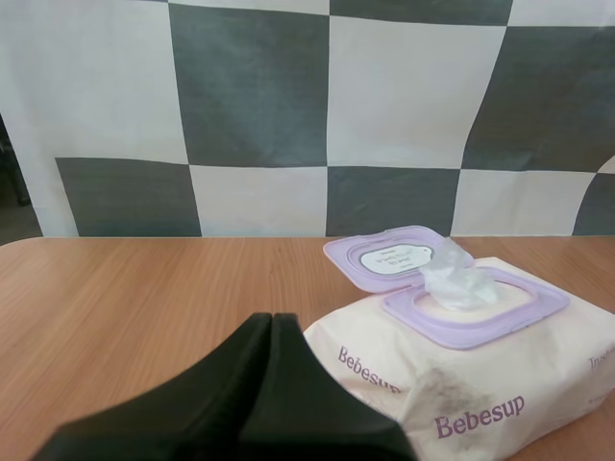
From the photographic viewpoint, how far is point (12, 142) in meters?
0.408

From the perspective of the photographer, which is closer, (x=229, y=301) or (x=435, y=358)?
(x=435, y=358)

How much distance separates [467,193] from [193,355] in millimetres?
341

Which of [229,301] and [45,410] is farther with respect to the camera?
[229,301]

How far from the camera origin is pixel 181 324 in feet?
1.061

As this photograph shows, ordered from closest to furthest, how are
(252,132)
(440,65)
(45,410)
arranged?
(45,410) < (440,65) < (252,132)

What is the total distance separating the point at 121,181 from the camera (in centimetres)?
42.4

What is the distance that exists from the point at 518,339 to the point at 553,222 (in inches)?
12.40

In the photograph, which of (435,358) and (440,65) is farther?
(440,65)

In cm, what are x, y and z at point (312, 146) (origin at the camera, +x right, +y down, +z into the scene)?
(-0.2, -9.1, 40.9)

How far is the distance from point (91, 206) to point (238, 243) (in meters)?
0.182

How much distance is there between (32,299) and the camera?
1.152 feet

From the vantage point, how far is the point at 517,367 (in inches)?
7.73

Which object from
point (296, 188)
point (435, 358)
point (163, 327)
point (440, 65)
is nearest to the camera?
point (435, 358)

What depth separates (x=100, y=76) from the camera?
0.367 m

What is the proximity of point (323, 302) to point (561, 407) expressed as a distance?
19.6cm

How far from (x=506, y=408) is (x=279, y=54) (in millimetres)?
342

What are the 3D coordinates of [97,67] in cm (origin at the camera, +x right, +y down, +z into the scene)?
(-21.3, -16.0, 36.4)

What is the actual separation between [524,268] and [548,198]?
103mm

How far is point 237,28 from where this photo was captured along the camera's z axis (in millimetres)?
351

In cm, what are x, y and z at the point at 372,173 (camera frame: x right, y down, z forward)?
(6.6, -6.5, 42.7)

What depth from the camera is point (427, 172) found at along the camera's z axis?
16.81 inches

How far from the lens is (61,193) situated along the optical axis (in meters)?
0.436
